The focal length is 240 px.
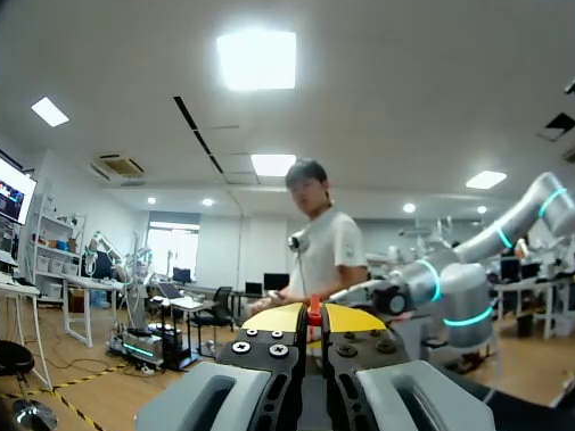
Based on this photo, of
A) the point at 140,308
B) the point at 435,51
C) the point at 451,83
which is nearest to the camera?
the point at 435,51

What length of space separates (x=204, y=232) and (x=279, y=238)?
1.709 m

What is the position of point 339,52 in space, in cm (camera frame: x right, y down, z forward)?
(36.1, -122.3, 148.3)

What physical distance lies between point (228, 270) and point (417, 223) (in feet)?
13.871

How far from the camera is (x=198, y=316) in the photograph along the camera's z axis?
268.8 cm

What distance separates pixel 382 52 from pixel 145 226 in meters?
6.142

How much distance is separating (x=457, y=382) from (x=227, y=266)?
4.927 meters

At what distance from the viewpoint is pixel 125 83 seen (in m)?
1.653

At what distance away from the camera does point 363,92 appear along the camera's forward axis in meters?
1.878

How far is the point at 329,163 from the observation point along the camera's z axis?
10.501 ft

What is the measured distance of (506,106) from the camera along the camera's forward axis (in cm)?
157.0

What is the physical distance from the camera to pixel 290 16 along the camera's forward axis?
1199 millimetres

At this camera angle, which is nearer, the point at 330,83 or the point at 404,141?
the point at 330,83

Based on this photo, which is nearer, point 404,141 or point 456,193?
point 404,141

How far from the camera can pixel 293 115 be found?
2271 mm

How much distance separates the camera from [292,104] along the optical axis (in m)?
2.097

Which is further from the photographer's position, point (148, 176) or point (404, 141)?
point (148, 176)

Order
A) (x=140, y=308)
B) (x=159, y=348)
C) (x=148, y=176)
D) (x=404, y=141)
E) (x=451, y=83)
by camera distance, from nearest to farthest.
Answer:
(x=451, y=83)
(x=159, y=348)
(x=140, y=308)
(x=404, y=141)
(x=148, y=176)

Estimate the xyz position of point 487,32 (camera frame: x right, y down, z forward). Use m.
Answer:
(1.437, -1.363, 0.902)

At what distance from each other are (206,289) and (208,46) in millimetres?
4642

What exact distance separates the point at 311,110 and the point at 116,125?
2.353 meters

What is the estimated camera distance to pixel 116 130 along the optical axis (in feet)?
7.697

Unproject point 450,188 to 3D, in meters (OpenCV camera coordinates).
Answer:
(3.070, -0.490, 3.809)
